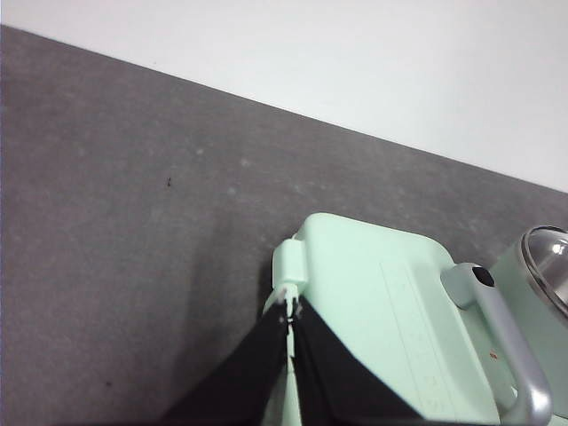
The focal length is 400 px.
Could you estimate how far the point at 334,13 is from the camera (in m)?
0.623

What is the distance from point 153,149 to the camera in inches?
20.18

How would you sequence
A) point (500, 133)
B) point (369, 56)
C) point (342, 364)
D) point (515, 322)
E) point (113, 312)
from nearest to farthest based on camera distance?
point (342, 364) < point (515, 322) < point (113, 312) < point (369, 56) < point (500, 133)

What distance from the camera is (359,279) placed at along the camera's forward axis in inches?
13.59

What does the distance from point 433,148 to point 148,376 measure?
684mm

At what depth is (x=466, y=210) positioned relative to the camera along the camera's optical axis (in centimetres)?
68.5

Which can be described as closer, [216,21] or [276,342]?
[276,342]

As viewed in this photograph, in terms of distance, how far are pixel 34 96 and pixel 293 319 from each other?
1.789ft

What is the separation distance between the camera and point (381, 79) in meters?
0.701

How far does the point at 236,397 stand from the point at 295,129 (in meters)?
0.637

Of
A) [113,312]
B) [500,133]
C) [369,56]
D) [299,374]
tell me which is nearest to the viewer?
[299,374]

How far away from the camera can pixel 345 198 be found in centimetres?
58.7

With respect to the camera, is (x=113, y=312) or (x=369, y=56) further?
(x=369, y=56)

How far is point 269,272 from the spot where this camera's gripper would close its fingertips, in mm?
304

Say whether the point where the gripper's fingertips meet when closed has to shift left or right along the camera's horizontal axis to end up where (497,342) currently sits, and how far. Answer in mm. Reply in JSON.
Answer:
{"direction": "right", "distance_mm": 157}

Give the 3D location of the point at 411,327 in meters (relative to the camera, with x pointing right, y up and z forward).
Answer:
(0.097, -0.092, 0.324)

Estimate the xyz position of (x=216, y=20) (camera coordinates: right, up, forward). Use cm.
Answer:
(-11.3, 29.5, 61.9)

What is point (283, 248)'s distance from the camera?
358mm

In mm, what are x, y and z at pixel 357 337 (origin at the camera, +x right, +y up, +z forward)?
(49, -92, 299)

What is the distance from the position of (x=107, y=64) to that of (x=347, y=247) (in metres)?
0.493

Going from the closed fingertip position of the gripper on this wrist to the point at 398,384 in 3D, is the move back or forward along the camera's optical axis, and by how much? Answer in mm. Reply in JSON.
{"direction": "forward", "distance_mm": 148}

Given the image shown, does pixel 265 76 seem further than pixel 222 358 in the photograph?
Yes

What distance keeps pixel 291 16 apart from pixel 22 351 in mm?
555

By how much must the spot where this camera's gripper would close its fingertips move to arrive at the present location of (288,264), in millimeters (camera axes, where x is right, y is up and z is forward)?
(-1, -16, 210)

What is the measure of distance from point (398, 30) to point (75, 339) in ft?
2.015

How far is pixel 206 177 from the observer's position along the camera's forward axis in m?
0.510

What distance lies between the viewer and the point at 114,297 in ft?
1.145
